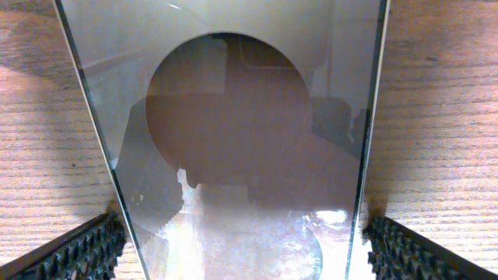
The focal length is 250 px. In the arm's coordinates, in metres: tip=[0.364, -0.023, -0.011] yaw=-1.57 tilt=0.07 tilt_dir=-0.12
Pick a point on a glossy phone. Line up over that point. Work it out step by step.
Glossy phone: at (233, 133)
Going straight down, the gripper lands at: (248, 229)
Gap right in the picture ≈ -0.005 m
Gap up in the picture ≈ 0.041 m
Picture right, in the arm's axes = (cos(yaw), sin(yaw)) = (cos(-1.57), sin(-1.57)) = (0.001, -1.000)
Picture up, in the arm's axes = (-sin(yaw), cos(yaw)) = (1.000, 0.001)
Move = gap right × picture right + gap up × picture up = -0.005 × (0.001, -1.000) + 0.041 × (1.000, 0.001) = (0.041, 0.005) m
Target = tip + move = (0.364, -0.023) + (0.041, 0.005) = (0.405, -0.018) m
Length of the move = √(0.041² + 0.005²) = 0.041 m
Lined up already (within 0.02 m)? 0.041 ≥ 0.02, so no
